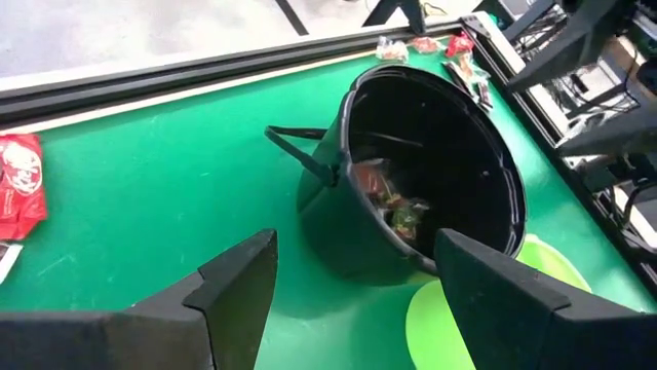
### Tell me how to nudge the arm so it's aiming right at the black bucket located at (409, 117).
67mm right; 8mm up

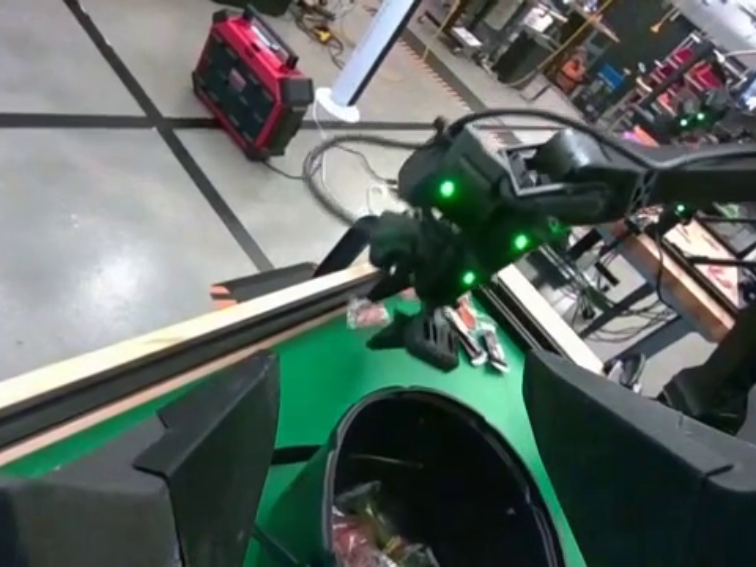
### Tell me how to nudge the arm so it's aiming right at the black bucket located at (413, 441).
27mm right; 181mm down

